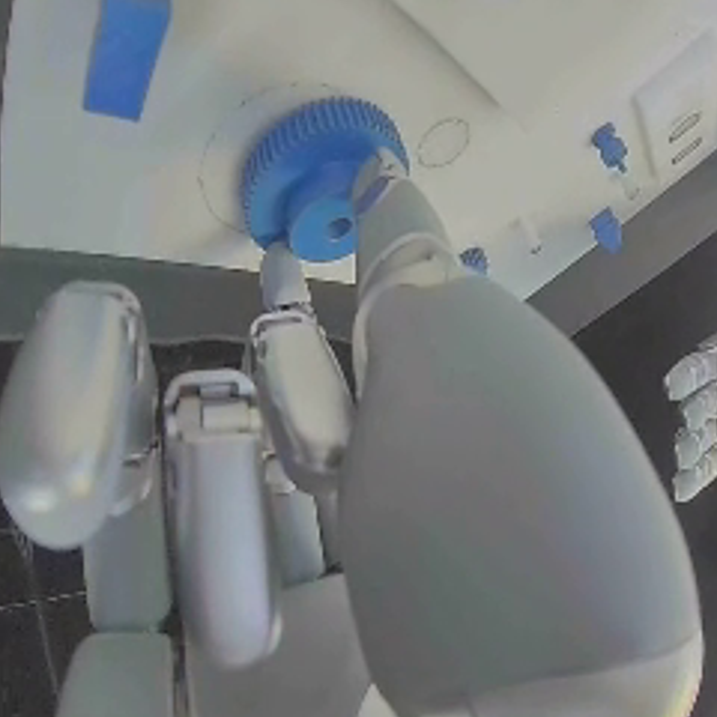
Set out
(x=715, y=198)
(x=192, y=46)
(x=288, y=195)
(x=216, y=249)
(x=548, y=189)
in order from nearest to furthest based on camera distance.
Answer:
(x=192, y=46) → (x=288, y=195) → (x=216, y=249) → (x=548, y=189) → (x=715, y=198)

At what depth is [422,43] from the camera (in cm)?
10.5

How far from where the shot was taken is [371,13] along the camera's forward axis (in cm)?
9.2

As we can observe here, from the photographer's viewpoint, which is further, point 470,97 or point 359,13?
point 470,97

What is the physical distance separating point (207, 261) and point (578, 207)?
232mm

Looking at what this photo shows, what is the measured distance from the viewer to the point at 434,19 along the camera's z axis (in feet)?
0.281

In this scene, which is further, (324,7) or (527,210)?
(527,210)

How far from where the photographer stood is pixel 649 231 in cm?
34.4

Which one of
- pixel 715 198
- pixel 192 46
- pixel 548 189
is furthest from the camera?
pixel 715 198

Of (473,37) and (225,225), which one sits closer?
(473,37)

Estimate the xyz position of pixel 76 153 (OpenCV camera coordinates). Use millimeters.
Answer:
(-82, -45, 94)

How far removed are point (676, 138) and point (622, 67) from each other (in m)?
0.093

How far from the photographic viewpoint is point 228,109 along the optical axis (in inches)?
4.06

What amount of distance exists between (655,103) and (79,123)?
237 millimetres

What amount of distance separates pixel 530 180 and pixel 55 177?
0.207 metres

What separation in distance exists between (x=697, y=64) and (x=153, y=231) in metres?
0.251

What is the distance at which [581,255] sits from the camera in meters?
0.324

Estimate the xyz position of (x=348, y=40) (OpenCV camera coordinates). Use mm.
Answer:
(-4, -70, 98)

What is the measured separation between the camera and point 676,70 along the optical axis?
0.134 metres

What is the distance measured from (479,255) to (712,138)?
19.6cm

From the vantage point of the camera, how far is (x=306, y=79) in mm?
104

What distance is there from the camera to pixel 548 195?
0.695ft

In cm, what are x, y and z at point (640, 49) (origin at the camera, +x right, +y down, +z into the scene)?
(11.9, -10.6, 12.4)
